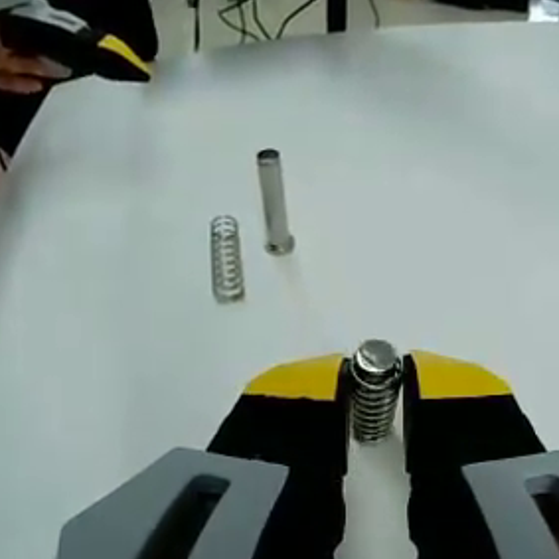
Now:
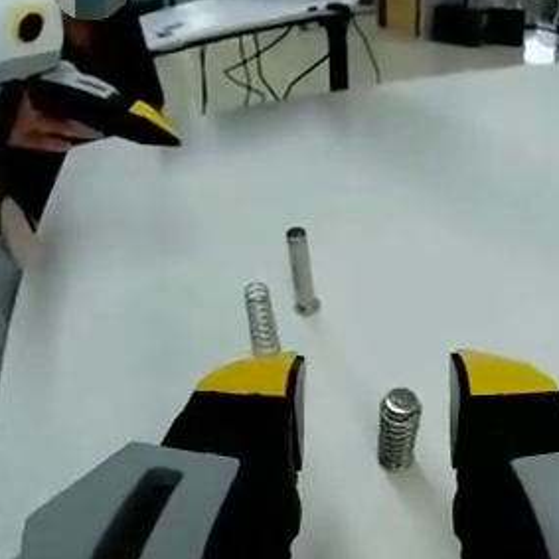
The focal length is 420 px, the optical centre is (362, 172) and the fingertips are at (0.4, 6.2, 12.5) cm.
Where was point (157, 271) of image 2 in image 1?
[123, 204]
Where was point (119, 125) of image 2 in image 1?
[89, 61]
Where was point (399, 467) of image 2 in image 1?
[375, 438]
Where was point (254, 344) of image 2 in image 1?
[214, 284]
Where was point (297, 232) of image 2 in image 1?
[269, 153]
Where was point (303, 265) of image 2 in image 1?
[277, 196]
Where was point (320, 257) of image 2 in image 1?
[297, 194]
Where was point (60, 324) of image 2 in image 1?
[18, 258]
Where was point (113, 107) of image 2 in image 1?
[83, 42]
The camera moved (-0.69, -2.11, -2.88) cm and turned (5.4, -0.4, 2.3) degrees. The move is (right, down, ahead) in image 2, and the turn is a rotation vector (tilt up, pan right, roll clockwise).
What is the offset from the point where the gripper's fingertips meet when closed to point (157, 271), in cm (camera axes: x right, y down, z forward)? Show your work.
Match in image 1: (123, 204)
Lens distortion: too large to triangulate
Estimated depth ≈ 28.4 cm
Right of the camera ≈ -15.5 cm
Down from the camera ≈ 7.5 cm
From the fingertips = (right, down, depth) - fingertips = (-15.5, 7.5, 28.4) - (0.4, 6.2, 12.5) = (-15.9, 1.3, 15.9) cm
Between the fingers? no
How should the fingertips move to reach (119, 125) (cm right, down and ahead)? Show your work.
Match in image 1: (89, 61)
Lens distortion: too large to triangulate
Estimated depth ≈ 28.2 cm
Right of the camera ≈ -18.6 cm
Down from the camera ≈ -3.6 cm
From the fingertips = (right, down, depth) - fingertips = (-18.6, -3.6, 28.2) - (0.4, 6.2, 12.5) = (-19.0, -9.8, 15.7) cm
Between the fingers? no
